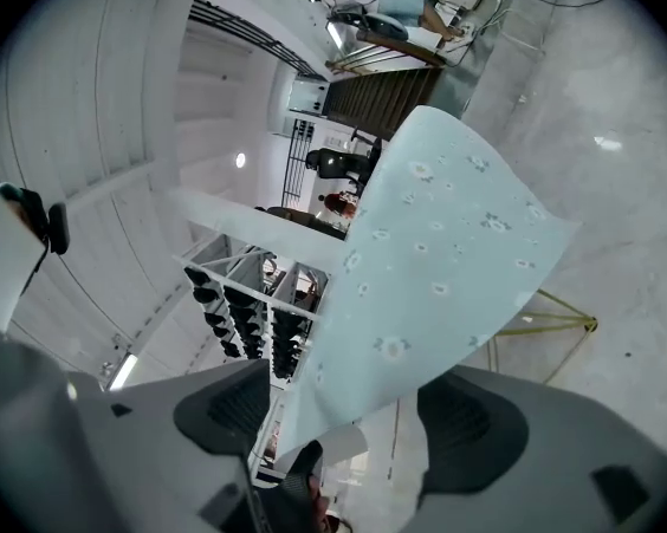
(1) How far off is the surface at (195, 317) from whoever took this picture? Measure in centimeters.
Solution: 300.3
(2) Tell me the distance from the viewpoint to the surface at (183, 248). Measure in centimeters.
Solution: 203.2
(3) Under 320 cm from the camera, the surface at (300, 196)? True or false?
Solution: false
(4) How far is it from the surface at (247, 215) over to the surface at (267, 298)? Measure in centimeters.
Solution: 77.6
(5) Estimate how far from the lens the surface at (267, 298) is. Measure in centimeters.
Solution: 123.3
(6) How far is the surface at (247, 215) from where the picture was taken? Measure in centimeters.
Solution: 148.3
